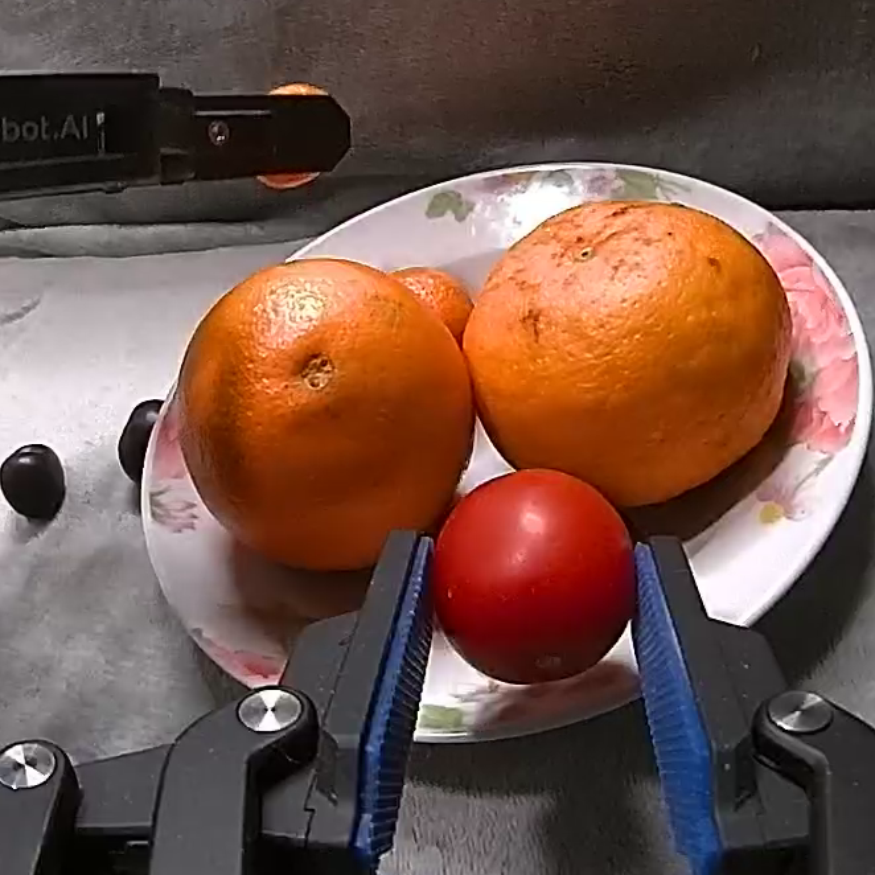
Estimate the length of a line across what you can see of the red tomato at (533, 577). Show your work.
Physical size ~ 3.3 cm
Edge pixels: (533, 469), (533, 687)
Size in the image = 687 - 469 = 218 px
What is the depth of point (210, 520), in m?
0.18
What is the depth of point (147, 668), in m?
0.18
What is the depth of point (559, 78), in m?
0.25
